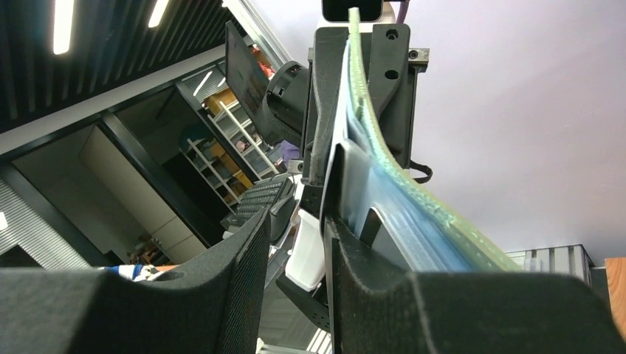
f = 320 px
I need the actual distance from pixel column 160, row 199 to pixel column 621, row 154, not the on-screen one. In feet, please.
About 14 ft.
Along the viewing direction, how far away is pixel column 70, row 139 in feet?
Maybe 12 ft.
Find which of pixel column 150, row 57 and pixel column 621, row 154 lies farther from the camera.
Pixel column 150, row 57 is more distant.
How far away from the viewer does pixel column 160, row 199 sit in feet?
The camera is 13 ft from pixel column 160, row 199.
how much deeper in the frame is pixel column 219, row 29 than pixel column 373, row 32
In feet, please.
Roughly 14 ft.
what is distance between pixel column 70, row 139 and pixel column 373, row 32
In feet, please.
Roughly 15 ft in a straight line.
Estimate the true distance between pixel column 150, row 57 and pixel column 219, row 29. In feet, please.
I'd say 4 ft.
